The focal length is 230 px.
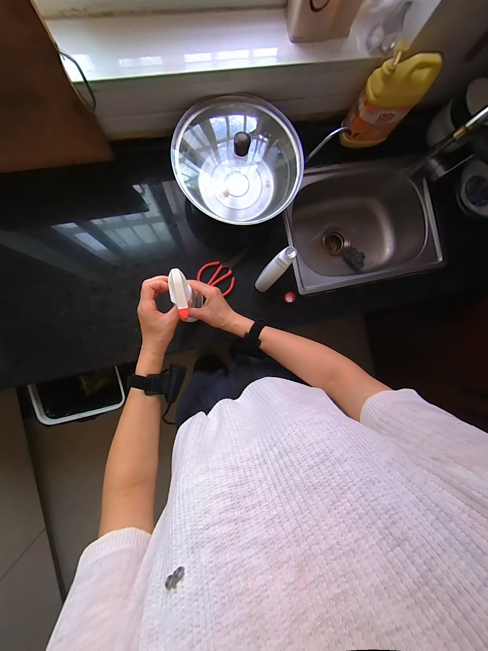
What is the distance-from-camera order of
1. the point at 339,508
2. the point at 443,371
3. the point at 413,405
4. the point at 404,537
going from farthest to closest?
the point at 443,371, the point at 413,405, the point at 339,508, the point at 404,537

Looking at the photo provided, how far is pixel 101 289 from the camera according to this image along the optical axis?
2.098 feet

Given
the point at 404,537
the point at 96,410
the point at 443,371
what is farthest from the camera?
the point at 443,371

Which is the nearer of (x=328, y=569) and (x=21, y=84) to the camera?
(x=328, y=569)

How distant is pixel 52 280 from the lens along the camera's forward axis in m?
0.627

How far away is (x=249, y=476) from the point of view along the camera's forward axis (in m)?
0.221

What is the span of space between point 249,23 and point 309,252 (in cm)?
59.5

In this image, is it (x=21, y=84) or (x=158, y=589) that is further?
(x=21, y=84)

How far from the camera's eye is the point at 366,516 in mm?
162

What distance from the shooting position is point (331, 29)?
521 mm

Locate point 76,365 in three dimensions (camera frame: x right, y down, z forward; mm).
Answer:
(-466, 112, 643)

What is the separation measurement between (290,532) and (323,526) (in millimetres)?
25

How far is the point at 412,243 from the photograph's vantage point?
0.789 metres

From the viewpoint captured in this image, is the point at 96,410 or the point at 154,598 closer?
the point at 154,598

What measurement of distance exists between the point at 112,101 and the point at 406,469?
84.4 centimetres

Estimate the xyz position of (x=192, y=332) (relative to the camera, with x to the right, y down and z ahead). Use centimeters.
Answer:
(-15.3, 2.0, 68.2)

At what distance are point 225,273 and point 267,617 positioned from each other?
0.628 m

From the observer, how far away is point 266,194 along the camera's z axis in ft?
2.190

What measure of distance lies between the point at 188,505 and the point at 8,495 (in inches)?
55.36

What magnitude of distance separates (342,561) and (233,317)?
0.365m

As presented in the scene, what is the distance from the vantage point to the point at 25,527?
107.6cm

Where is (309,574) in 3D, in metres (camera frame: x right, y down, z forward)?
(0.043, 0.162, 0.150)

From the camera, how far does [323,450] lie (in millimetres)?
207
